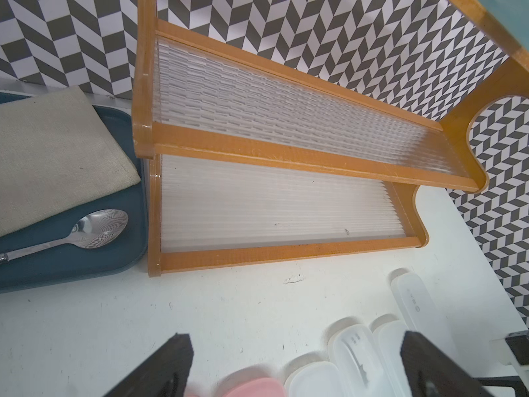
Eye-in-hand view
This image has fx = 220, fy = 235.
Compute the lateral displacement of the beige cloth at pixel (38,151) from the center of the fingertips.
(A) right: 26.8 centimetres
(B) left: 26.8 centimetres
B
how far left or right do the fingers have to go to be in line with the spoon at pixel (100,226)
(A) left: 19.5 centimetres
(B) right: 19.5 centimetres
A
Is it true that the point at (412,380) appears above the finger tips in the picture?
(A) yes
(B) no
B
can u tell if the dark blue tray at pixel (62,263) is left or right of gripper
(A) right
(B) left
B
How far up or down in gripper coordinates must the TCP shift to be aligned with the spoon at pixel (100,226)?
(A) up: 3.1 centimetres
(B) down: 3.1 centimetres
B
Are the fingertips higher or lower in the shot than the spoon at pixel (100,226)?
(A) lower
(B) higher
A
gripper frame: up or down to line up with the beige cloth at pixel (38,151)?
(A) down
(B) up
B
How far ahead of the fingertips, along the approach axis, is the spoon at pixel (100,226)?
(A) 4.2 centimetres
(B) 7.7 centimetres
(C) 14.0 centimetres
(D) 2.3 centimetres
C
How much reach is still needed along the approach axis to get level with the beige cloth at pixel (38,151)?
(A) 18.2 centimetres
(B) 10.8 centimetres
A
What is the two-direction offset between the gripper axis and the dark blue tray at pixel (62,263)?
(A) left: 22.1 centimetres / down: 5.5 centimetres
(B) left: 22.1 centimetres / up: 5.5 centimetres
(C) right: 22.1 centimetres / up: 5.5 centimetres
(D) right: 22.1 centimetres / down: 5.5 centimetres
A
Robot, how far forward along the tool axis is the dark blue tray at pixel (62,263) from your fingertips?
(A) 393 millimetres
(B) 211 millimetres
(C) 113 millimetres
C
